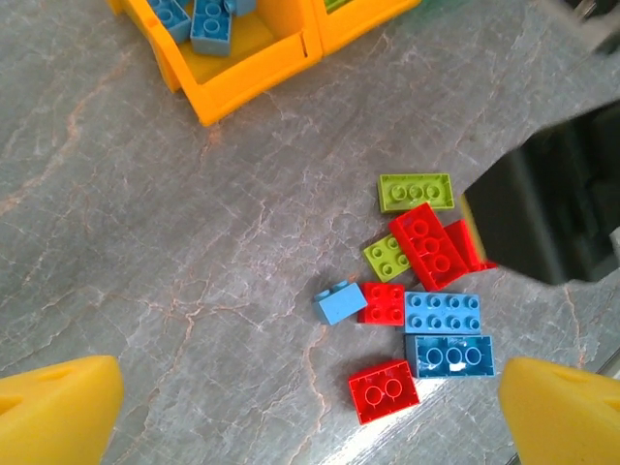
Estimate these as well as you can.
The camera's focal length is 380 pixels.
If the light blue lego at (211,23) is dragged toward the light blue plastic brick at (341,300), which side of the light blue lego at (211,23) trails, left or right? left
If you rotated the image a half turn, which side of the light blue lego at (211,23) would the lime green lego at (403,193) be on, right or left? left
